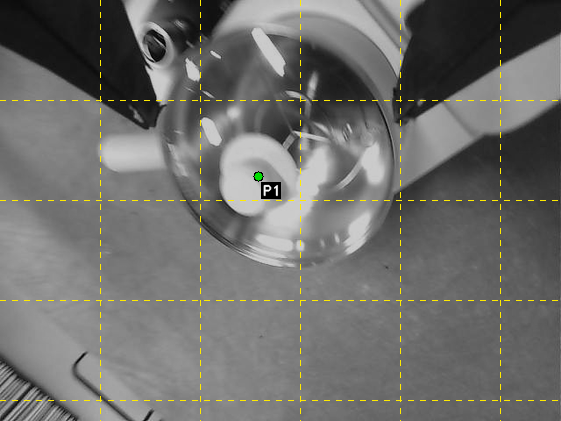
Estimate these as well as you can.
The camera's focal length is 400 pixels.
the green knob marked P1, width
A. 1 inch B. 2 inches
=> B
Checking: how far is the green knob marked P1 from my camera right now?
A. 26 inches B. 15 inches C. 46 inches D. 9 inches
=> D
